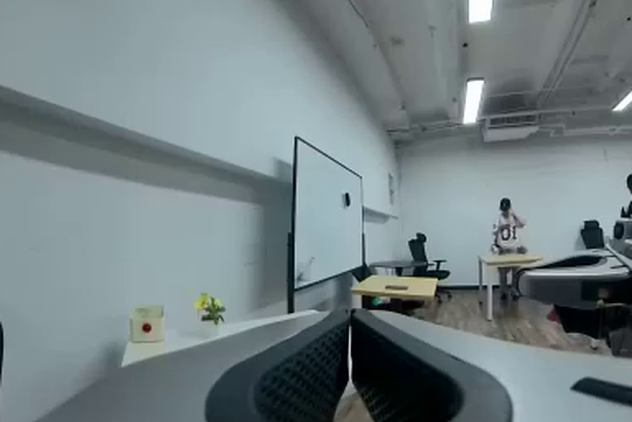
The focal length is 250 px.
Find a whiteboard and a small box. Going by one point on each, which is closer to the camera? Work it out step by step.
Whiteboard: at (329, 228), depth: about 187.9 cm
Small box: at (145, 322), depth: about 66.0 cm
Comparison: 66.0 < 187.9
Closer: small box
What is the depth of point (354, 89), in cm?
349.0
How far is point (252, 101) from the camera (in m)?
1.47
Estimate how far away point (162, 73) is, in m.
0.90
